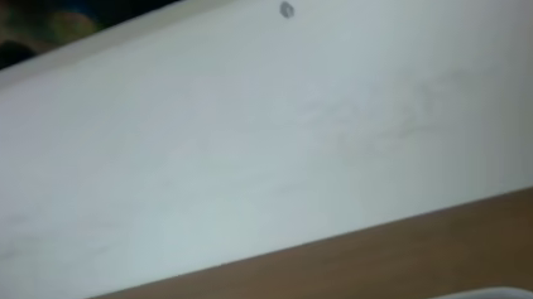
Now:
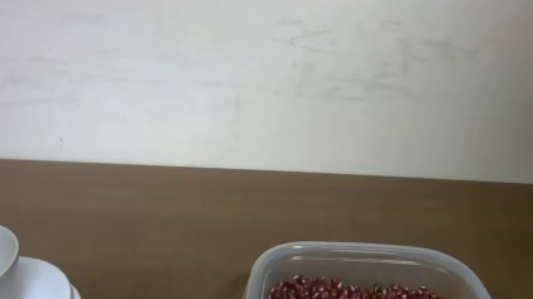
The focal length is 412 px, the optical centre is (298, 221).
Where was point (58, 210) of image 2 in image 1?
out of view
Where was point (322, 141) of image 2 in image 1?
[375, 196]
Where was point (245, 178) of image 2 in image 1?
[315, 250]
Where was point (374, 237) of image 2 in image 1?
[450, 277]
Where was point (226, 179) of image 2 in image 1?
[299, 257]
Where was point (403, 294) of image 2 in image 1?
out of view
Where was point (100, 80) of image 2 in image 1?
[172, 205]
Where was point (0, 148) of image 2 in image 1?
[110, 283]
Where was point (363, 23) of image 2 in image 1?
[377, 83]
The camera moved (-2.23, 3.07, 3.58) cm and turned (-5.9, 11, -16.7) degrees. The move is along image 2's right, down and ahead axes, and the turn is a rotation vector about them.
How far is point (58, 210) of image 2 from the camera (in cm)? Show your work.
Match in image 1: out of view, so can't triangulate
Depth by eye ≈ 49.1 cm
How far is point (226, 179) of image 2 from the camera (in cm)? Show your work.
Match in image 1: (299, 257)
Lens distortion: small
Corrected for the turn = (299, 257) rotated by (5.9, -11, 16.7) degrees = (216, 202)
Shift in y = 202 - 179 = 23 px
Pixels from centre = 202 - 221 = -19 px
Depth = (focal length · move down - pixels from centre · move ahead) / shift = (412 · 3.07 - (-19) · 3.58) / 23 = (1264.84 - (-68.02)) / 23 = 1332.86 / 23 = 58.0 cm
